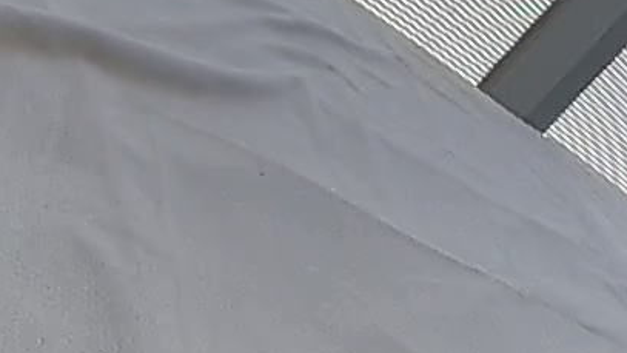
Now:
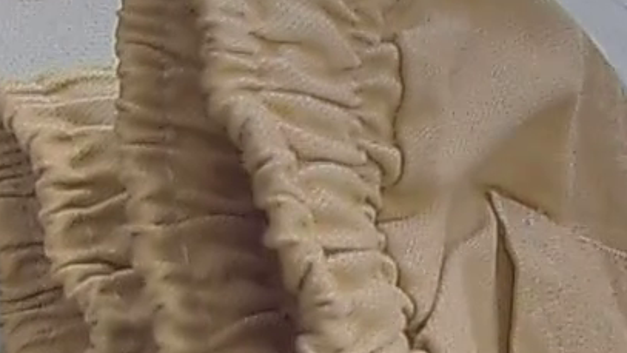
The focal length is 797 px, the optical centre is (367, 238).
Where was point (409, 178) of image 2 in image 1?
out of view
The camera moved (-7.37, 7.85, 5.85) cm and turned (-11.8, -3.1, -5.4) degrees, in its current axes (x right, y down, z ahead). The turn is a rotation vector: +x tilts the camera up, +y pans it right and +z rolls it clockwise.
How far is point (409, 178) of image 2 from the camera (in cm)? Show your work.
Match in image 1: out of view, so can't triangulate
Depth: about 10.5 cm
